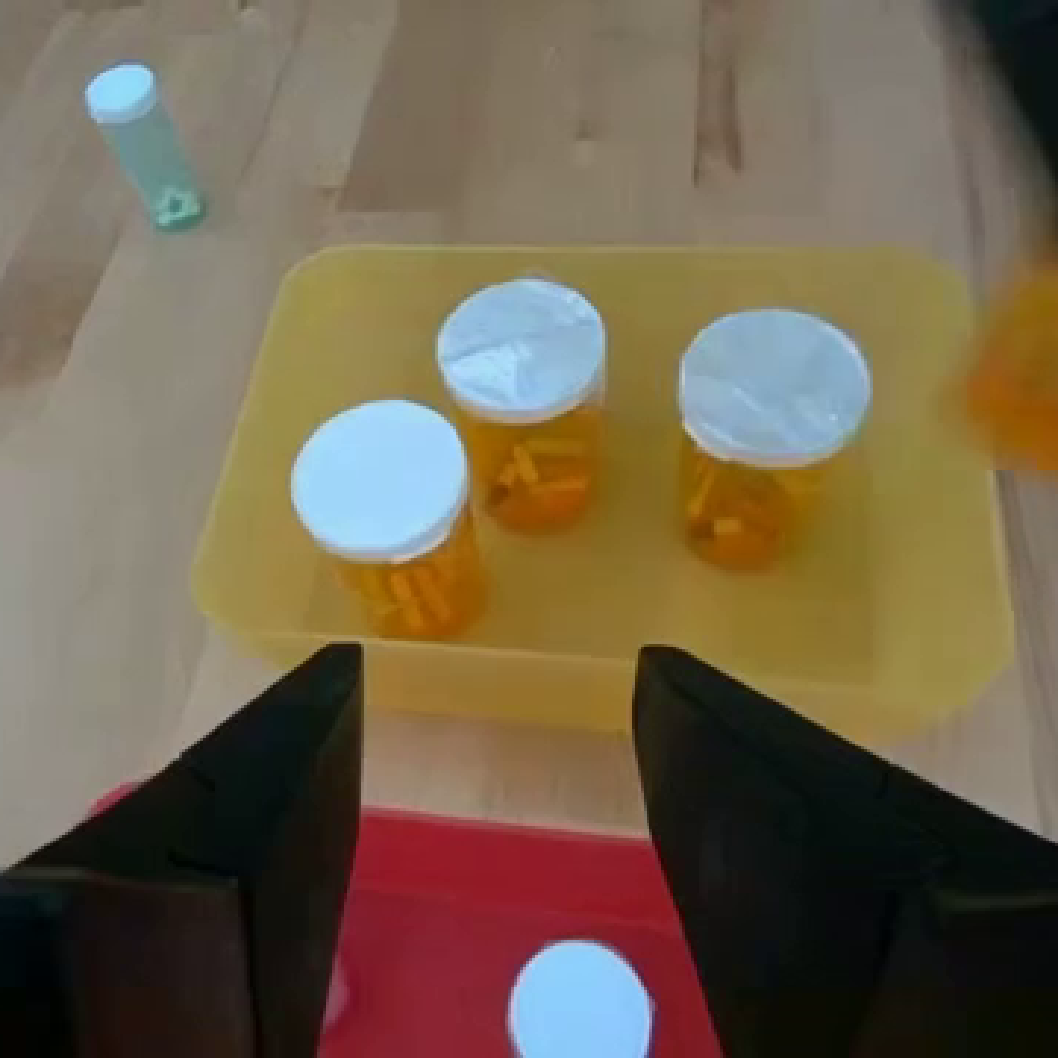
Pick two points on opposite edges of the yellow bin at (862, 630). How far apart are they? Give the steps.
True size ≈ 18.6 cm
Opposite edges: (219, 488), (995, 496)
Size in pixels = √((995 − 219)² + (496 − 488)²) = 776 px
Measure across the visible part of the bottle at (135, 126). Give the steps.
True size ≈ 6.7 cm
Opposite edges: (112, 67), (177, 231)
Size in pixels = √((177 − 112)² + (231 − 67)²) = 176 px
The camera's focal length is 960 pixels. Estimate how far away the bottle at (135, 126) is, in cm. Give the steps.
Depth = focal length × true size / size in pixels = 960 × 6.7 / 176 = 36.5 cm
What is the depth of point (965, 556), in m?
0.222
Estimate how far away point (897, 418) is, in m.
0.277
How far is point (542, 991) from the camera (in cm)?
18.1
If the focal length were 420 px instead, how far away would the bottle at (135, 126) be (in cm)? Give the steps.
Depth = focal length × true size / size in pixels = 420 × 6.7 / 176 = 16.0 cm
